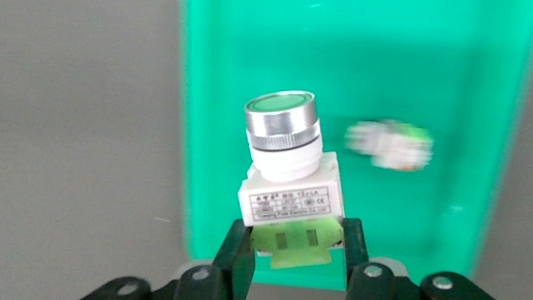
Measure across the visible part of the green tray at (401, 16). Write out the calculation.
Physical size ≈ 27.0 cm
Edges: (183, 72), (520, 110)
Size in pixels = √((520 - 183)² + (110 - 72)²) = 339 px
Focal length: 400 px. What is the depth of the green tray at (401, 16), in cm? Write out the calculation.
Depth = focal length · physical size / size in pixels = 400 · 27.0 / 339 = 31.9 cm
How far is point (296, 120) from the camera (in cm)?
14.6
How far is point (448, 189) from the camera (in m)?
0.375
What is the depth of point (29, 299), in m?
0.434
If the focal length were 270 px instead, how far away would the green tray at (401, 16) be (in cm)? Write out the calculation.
Depth = focal length · physical size / size in pixels = 270 · 27.0 / 339 = 21.5 cm
